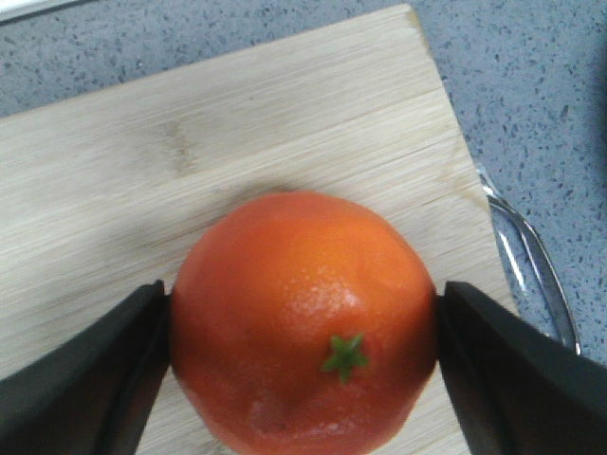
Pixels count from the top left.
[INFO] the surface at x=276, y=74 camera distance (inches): 6.4
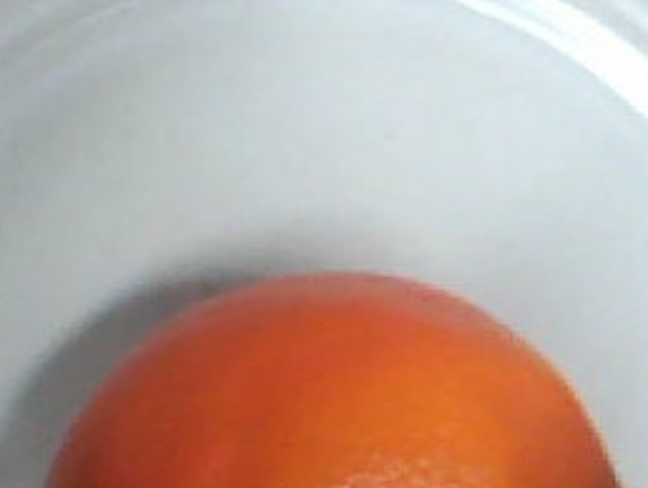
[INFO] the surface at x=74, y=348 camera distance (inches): 6.8
